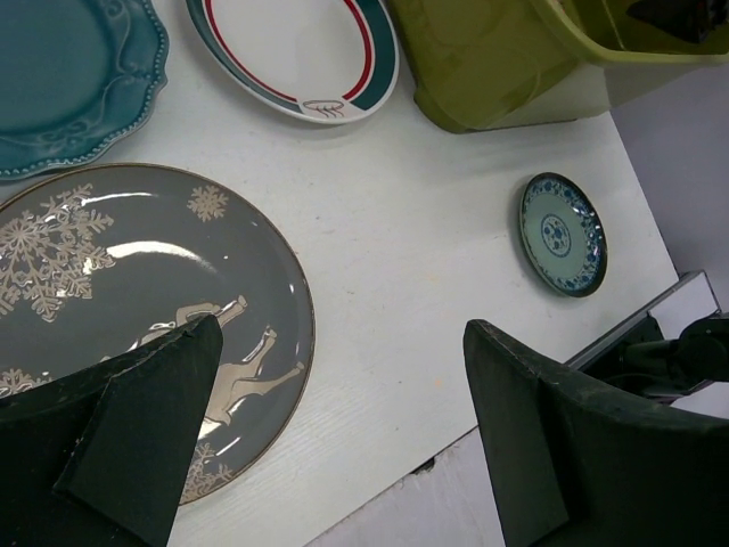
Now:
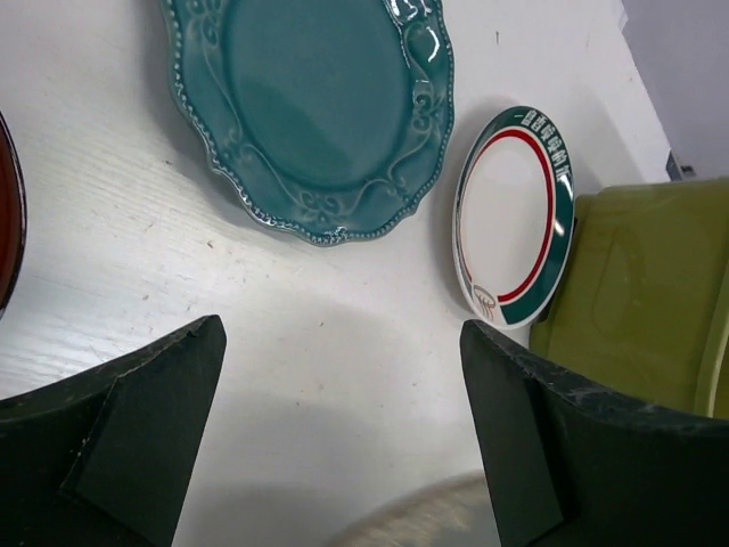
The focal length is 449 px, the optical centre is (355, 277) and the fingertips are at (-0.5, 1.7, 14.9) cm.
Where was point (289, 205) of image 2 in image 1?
[29, 151]
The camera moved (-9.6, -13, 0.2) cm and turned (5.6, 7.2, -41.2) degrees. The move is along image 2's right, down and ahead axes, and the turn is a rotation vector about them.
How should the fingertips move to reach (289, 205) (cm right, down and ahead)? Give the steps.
Same point in image 1: (29, 151)
Lens distortion: small
Corrected for the turn = (29, 151) rotated by (-5.6, -7.2, 41.2) degrees = (119, -22)
Shift in y = -22 - 205 = -227 px
Pixels from centre = -22 - 277 = -299 px
Depth = (focal length * move down - pixels from centre * move ahead) / shift = (449 * (-13) - (-299) * 0.2) / (-227) = (-5837 - (-59.8)) / (-227) = -5777.2 / (-227) = 25.5 cm
Right of the camera = (x - centre x) * depth / focal length = (289 - 355) * 25.5 / 449 = -3.7 cm
Down from the camera = (y - centre y) * depth / focal length = (205 - 277) * 25.5 / 449 = -4.1 cm
From the fingertips = (right, down, depth) - fingertips = (-3.7, -4.1, 25.5) - (-0.5, 1.7, 14.9) = (-3.2, -5.8, 10.6) cm
Between the fingers? no
